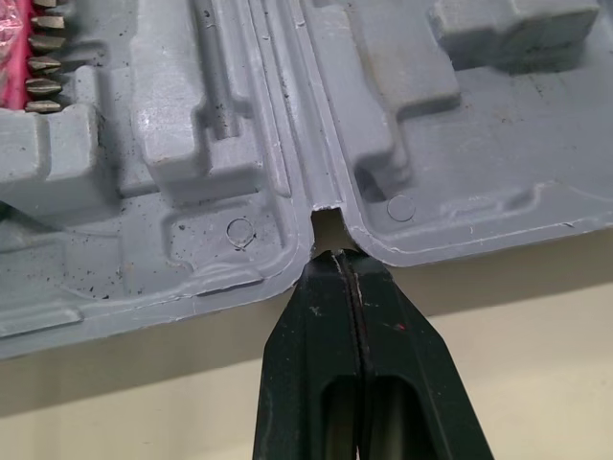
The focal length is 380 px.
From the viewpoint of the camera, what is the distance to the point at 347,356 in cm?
6.1

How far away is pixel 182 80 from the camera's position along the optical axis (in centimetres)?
10.4

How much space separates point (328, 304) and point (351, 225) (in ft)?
0.083

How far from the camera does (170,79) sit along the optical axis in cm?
10.3

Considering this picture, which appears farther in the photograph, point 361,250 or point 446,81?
point 446,81

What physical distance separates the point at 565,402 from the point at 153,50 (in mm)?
148

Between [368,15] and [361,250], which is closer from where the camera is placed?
[361,250]

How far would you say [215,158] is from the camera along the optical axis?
0.104 meters

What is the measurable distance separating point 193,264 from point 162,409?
3.9cm

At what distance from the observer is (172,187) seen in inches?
4.12

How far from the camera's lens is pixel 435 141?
11.6 cm

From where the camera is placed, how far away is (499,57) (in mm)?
124

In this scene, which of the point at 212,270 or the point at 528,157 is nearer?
the point at 212,270

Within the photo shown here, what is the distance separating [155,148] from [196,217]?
23 millimetres

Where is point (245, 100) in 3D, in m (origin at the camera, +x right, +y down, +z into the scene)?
(-0.017, -0.036, 0.104)

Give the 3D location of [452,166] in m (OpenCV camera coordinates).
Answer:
(0.044, -0.019, 0.115)

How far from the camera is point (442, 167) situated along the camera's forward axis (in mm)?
114

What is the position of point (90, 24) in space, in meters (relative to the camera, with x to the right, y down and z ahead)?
(-0.070, -0.065, 0.120)

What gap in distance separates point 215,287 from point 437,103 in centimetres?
8.6

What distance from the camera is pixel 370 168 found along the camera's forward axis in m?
0.102

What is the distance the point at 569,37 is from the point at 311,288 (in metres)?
0.122
